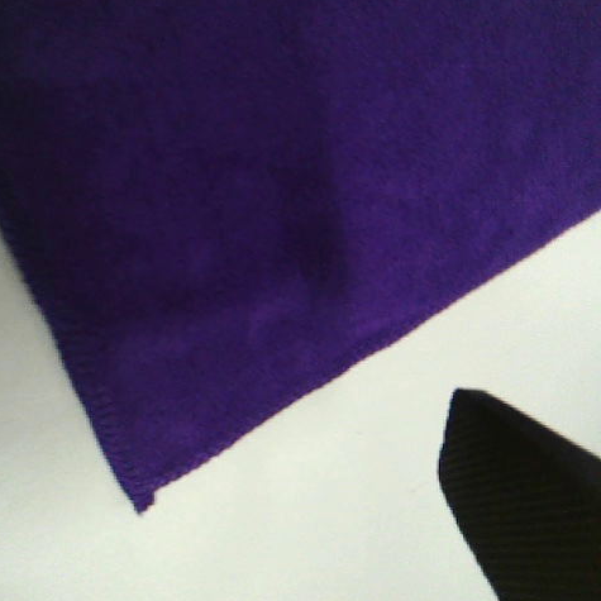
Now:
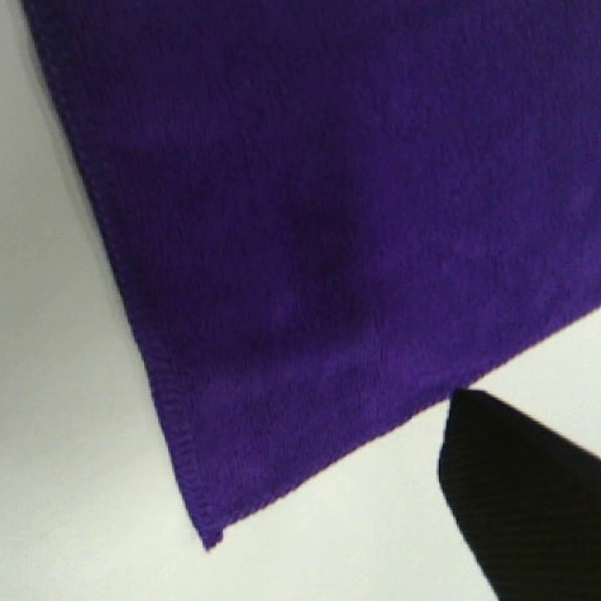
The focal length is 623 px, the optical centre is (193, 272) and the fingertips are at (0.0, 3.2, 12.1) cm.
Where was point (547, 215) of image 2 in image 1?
[483, 150]
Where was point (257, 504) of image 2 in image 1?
[190, 464]
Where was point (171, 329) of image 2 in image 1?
[73, 287]
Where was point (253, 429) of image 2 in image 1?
[179, 388]
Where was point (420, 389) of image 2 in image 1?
[358, 338]
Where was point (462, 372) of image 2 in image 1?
[401, 319]
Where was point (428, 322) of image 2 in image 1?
[361, 268]
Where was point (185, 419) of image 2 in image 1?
[100, 381]
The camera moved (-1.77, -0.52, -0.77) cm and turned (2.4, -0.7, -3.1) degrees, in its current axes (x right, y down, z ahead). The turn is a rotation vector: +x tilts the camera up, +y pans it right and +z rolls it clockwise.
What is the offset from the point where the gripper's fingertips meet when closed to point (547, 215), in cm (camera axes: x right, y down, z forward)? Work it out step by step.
Same point in image 1: (483, 150)
Lens distortion: small
Without the rotation = (483, 150) rotated by (-2.4, 0.7, 3.1) degrees = (496, 192)
Disparity in x = 496 − 547 = -51 px
Pixels from centre = 496 − 193 = 303 px
Depth = (focal length × move right − pixels from centre × move ahead) ÷ disparity = (623 × (-1.77) − 303 × (-0.77)) ÷ (-51) = (-1102.71 − (-233.31)) ÷ (-51) = -869.4 ÷ (-51) = 17.0 cm
Right of the camera ≈ 9.5 cm
Down from the camera ≈ -1.5 cm
Offset = (right, down, depth) − fingertips = (9.5, -1.5, 17.0) − (0.0, 3.2, 12.1) = (9.5, -4.7, 4.9) cm
Would the fingertips close on that exact spot? no
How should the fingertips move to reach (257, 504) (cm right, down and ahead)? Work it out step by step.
Same point in image 1: (190, 464)
Lens distortion: small
Without the rotation = (190, 464) rotated by (-2.4, 0.7, 3.1) degrees = (186, 493)
Disparity in x = 186 − 257 = -71 px
Pixels from centre = 186 − 193 = -7 px
Depth = (focal length × move right − pixels from centre × move ahead) ÷ disparity = (623 × (-1.77) − (-7) × (-0.77)) ÷ (-71) = (-1102.71 − 5.39) ÷ (-71) = -1108.1 ÷ (-71) = 15.6 cm
Right of the camera = (x − centre x) × depth ÷ focal length = (257 − 193) × 15.6 ÷ 623 = 1.6 cm
Down from the camera = (y − centre y) × depth ÷ focal length = (504 − 272) × 15.6 ÷ 623 = 5.8 cm
Offset = (right, down, depth) − fingertips = (1.6, 5.8, 15.6) − (0.0, 3.2, 12.1) = (1.6, 2.6, 3.5) cm
Would the fingertips close on that exact spot? no
